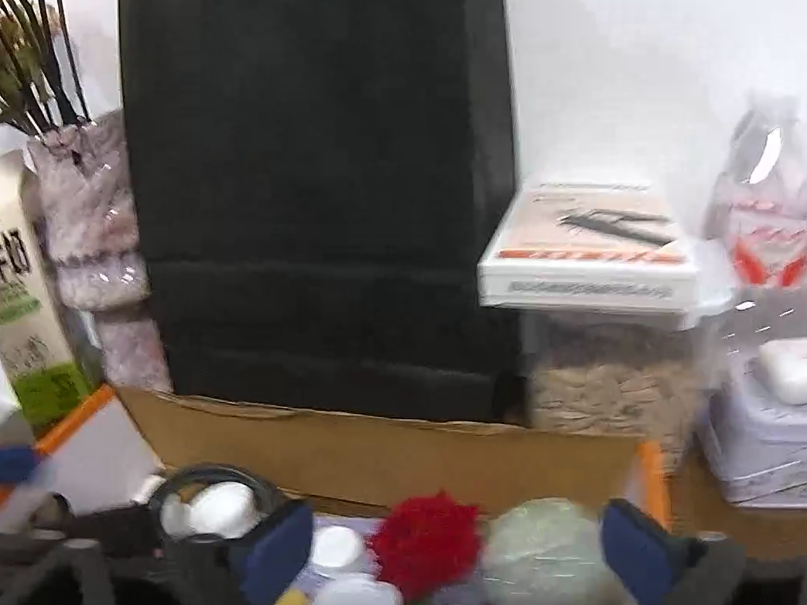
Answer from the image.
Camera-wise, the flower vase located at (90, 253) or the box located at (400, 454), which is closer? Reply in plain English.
Of the flower vase located at (90, 253) and the box located at (400, 454), the camera is closer to the box.

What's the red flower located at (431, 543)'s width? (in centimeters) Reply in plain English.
In reality, the red flower located at (431, 543) is 5.5cm wide.

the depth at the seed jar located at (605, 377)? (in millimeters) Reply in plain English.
Seen from the camera, the seed jar located at (605, 377) lies at a depth of 308mm.

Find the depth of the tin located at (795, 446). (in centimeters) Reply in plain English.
The tin located at (795, 446) is at a depth of 27.9cm.

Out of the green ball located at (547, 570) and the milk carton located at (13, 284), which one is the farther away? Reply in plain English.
Out of the green ball located at (547, 570) and the milk carton located at (13, 284), the one further from the camera is the milk carton.

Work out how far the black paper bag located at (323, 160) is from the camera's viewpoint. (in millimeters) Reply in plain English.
From the viewpoint of this photo, the black paper bag located at (323, 160) is 294mm away.

